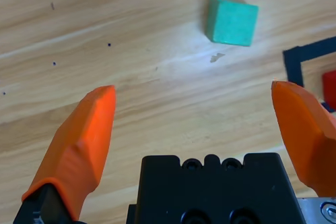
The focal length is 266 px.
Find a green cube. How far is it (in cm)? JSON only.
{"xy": [231, 21], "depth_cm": 25.4}
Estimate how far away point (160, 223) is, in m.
0.061
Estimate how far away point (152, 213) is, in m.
0.063
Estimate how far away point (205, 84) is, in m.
0.318
